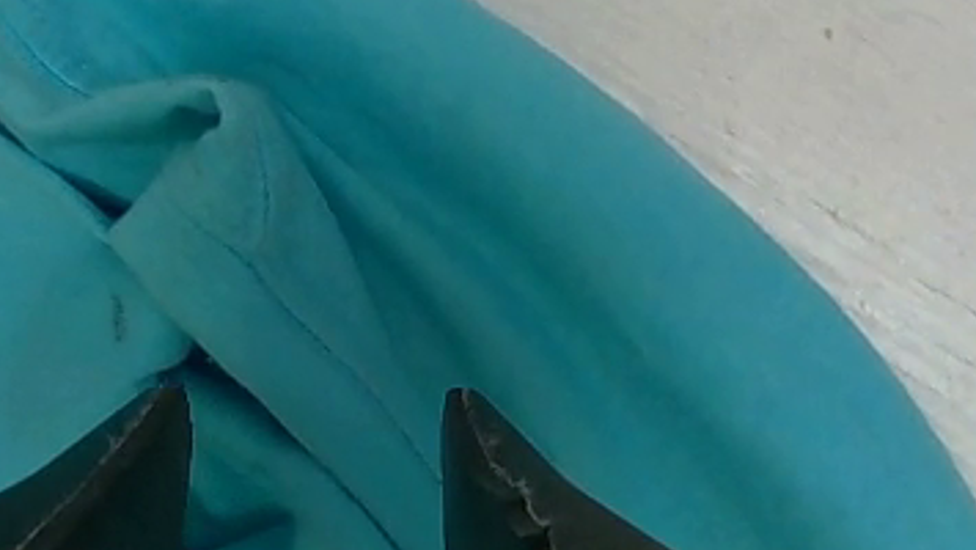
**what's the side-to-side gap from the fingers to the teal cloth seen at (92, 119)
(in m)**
0.041 meters to the left

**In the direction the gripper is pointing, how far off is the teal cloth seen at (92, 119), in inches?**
2.4 inches

